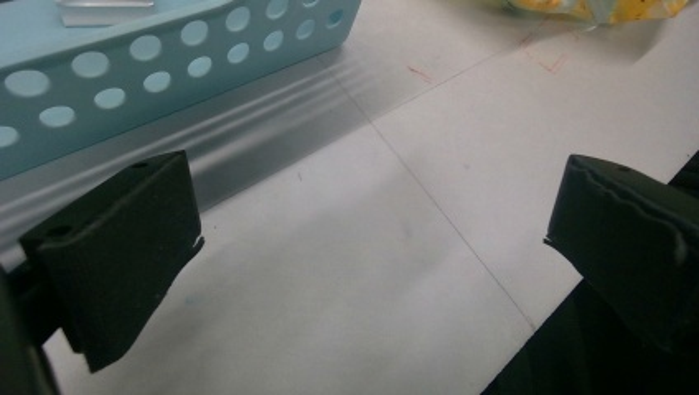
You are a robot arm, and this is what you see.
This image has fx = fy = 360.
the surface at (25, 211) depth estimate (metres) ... 0.11
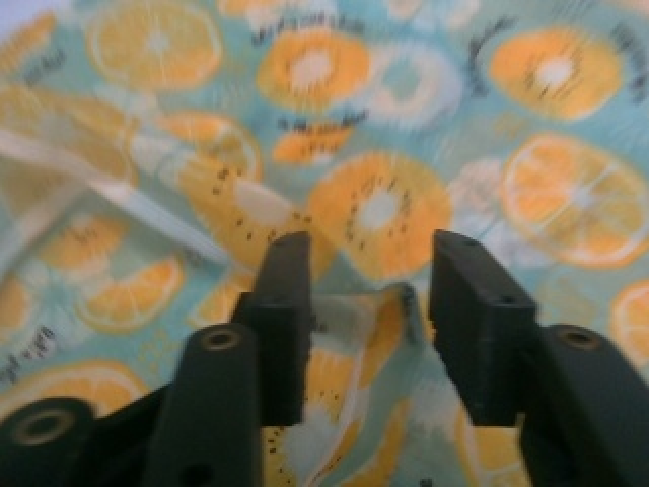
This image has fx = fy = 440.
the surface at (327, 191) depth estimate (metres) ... 0.15
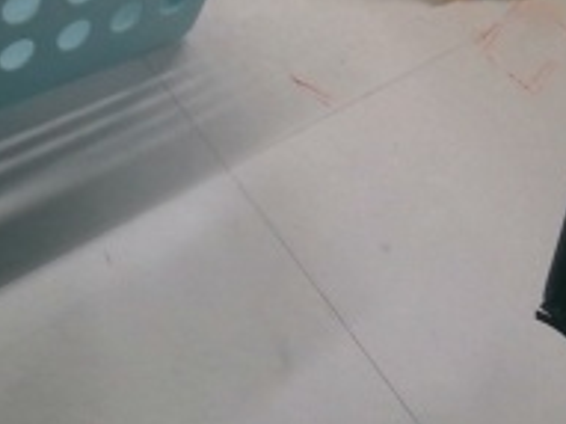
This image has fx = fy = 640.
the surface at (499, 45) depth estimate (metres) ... 0.24
